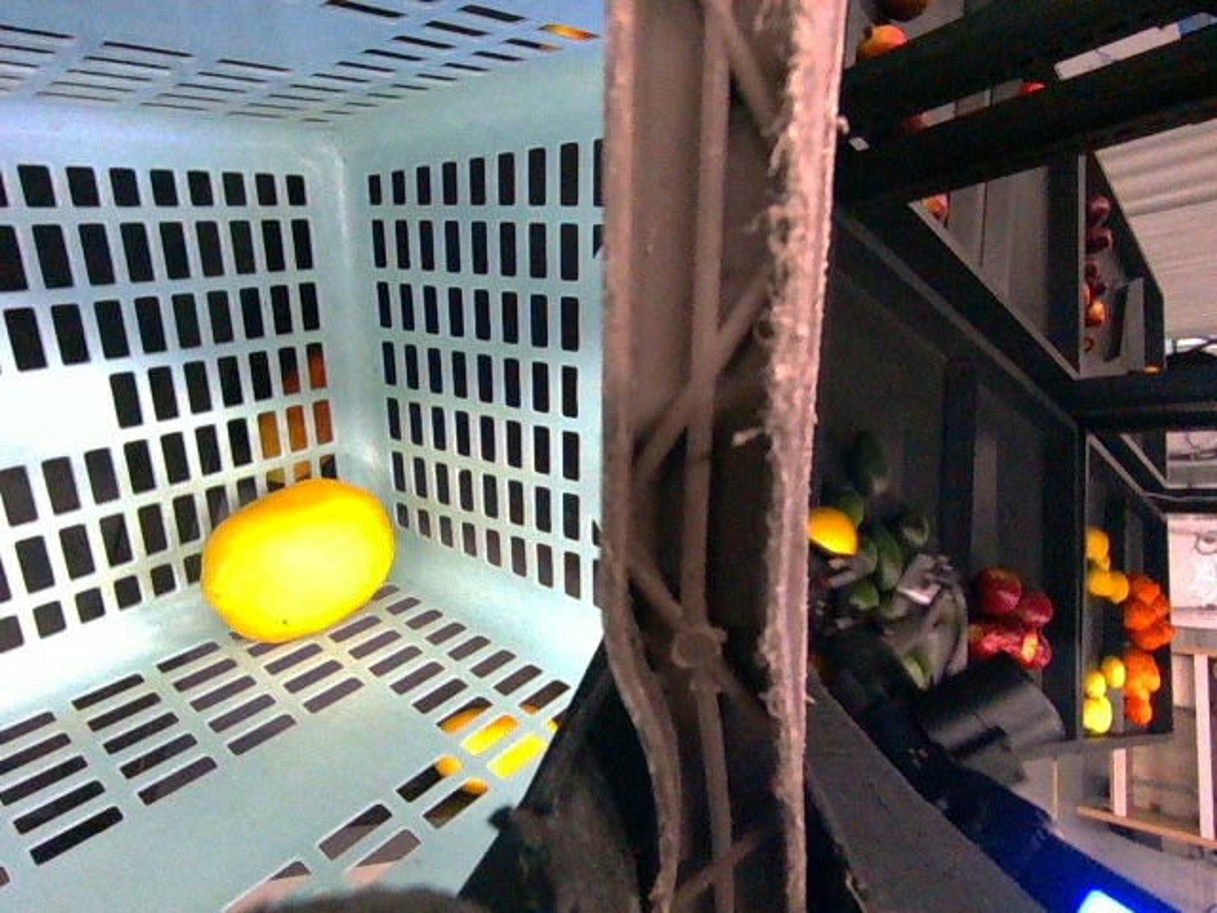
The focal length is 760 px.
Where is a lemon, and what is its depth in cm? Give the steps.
Position in the image: (297, 554)
Edges: (210, 604), (387, 516)
Apparent size = √((387 − 210)² + (604 − 516)²) = 198 px
True size ≈ 7.8 cm
Depth = focal length × true size / apparent size = 760 × 7.8 / 198 = 29.9 cm
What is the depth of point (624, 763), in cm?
7.9
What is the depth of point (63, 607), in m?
0.287
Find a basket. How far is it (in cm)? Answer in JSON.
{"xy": [474, 286], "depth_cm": 29.8}
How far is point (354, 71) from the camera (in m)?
0.236
